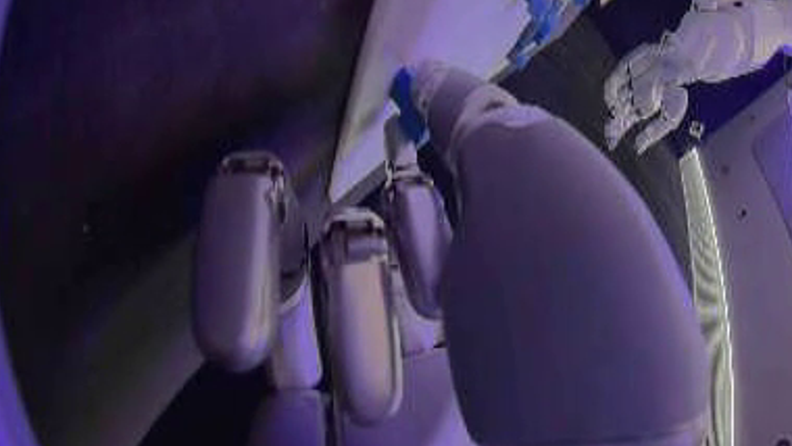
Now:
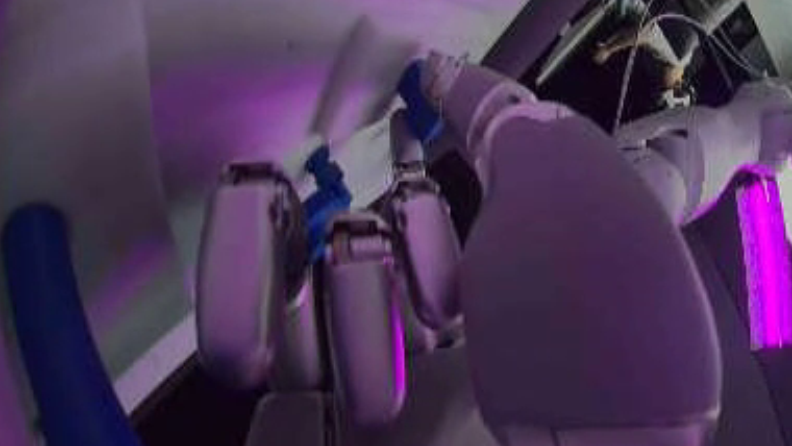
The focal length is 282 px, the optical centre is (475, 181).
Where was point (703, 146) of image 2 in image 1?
[753, 14]
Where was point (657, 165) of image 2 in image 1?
[724, 19]
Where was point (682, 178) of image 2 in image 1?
[741, 32]
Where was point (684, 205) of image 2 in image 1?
[743, 51]
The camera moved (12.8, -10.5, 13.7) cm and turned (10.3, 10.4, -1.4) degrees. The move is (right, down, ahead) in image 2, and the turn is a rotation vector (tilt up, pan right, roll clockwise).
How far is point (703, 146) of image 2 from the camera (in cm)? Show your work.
Same point in image 1: (753, 14)
Lens distortion: too large to triangulate
Estimated depth ≈ 23.7 cm
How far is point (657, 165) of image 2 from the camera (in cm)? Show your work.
Same point in image 1: (724, 19)
Lens distortion: too large to triangulate
Estimated depth ≈ 22.9 cm
